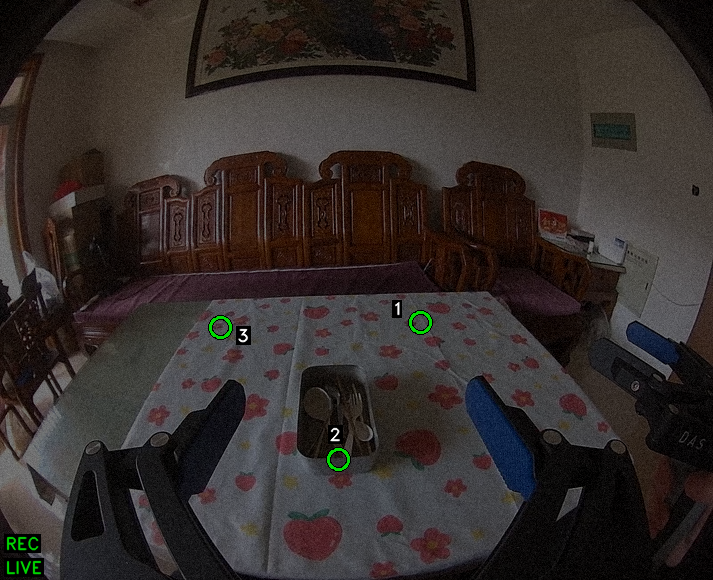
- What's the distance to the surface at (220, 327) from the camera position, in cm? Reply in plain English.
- The surface at (220, 327) sits 73.5 cm from the camera.
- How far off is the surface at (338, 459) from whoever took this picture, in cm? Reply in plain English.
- The distance from the camera to the surface at (338, 459) comes out to 34.2 cm.
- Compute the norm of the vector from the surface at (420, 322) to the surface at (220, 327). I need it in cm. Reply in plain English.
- The segment joining the surface at (420, 322) and the surface at (220, 327) has a length of 58.6 cm.
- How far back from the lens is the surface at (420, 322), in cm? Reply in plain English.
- The surface at (420, 322) sits 77.6 cm from the camera.
